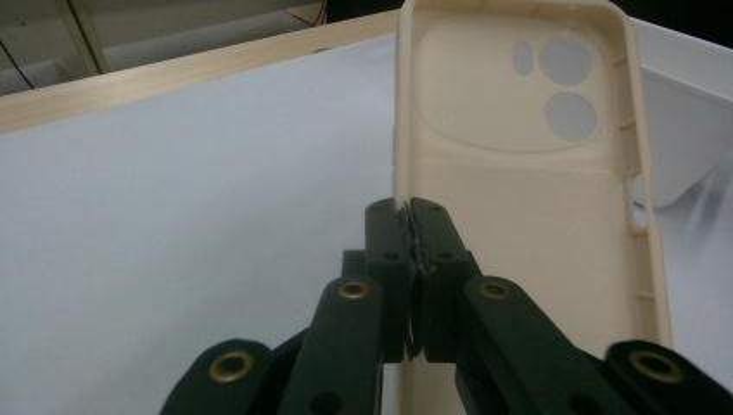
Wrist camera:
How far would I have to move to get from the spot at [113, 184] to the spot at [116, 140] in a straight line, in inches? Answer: About 1.9 inches apart.
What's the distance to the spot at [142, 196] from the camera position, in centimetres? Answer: I'd say 24.5 centimetres.
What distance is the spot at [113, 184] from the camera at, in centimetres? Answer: Maybe 24.9 centimetres.
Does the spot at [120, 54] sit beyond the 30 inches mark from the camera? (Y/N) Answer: Y
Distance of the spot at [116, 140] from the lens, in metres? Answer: 0.278 metres.
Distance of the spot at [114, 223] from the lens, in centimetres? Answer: The spot at [114, 223] sits about 22.7 centimetres away.
